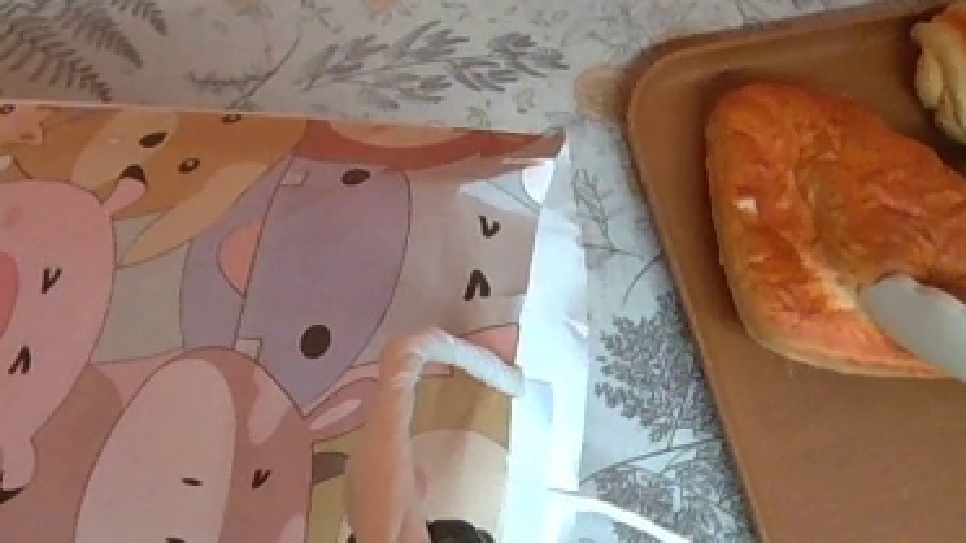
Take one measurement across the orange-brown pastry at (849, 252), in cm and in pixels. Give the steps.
True size ≈ 9.0 cm
Opposite edges: (760, 342), (940, 162)
Apparent size = √((940 − 760)² + (342 − 162)²) = 255 px
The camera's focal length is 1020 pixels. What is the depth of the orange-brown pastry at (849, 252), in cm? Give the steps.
Depth = focal length × true size ÷ apparent size = 1020 × 9.0 ÷ 255 = 36.0 cm
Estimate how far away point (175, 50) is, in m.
0.41
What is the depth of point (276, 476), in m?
0.16
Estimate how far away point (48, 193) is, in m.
0.21
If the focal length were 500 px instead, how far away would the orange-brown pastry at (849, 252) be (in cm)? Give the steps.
Depth = focal length × true size ÷ apparent size = 500 × 9.0 ÷ 255 = 17.6 cm
